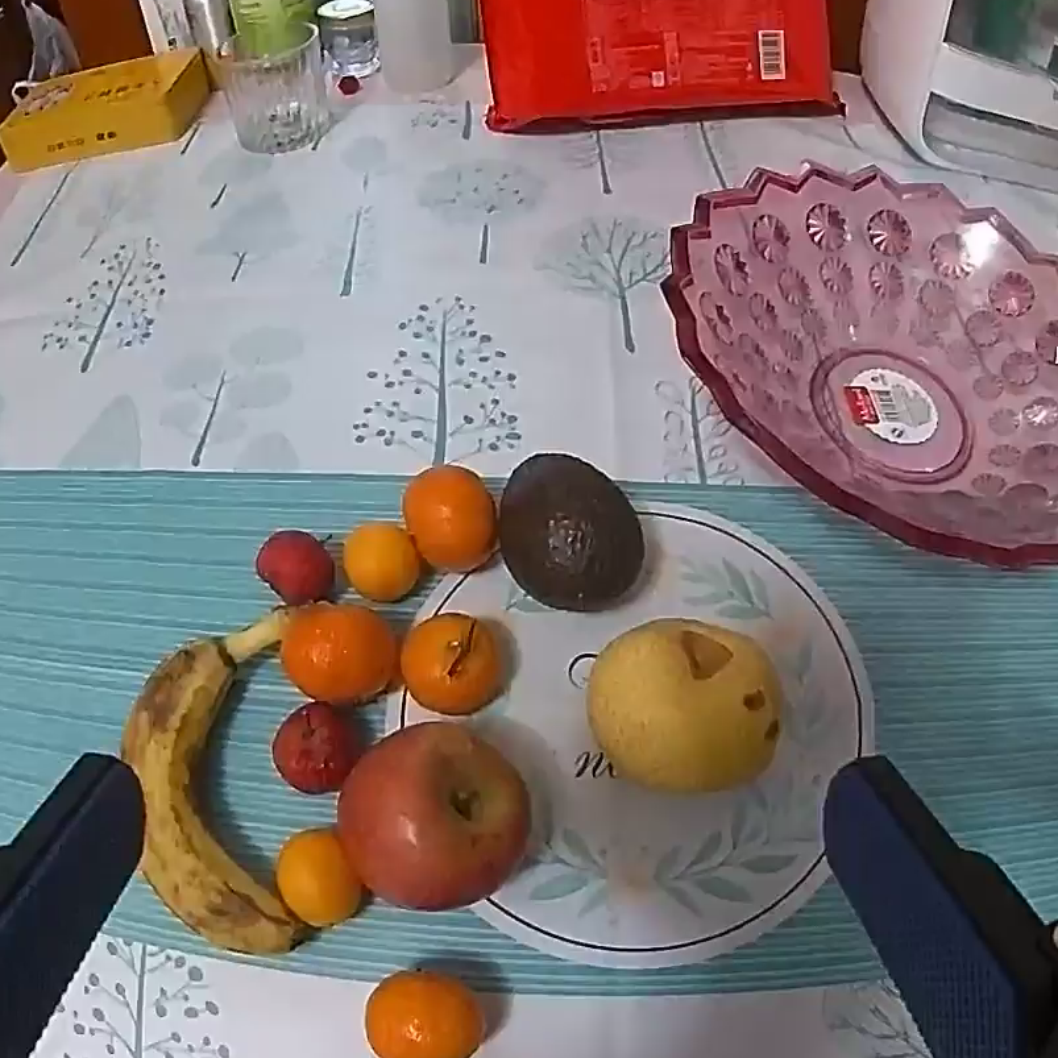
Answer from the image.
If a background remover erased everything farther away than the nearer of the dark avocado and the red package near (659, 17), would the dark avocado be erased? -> No.
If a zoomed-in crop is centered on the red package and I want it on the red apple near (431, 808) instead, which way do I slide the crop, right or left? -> Left.
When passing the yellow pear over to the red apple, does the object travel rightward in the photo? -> No.
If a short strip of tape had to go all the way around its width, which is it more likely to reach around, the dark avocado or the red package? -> The dark avocado.
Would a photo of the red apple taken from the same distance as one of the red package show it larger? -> No.
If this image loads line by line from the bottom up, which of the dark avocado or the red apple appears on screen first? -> The red apple.
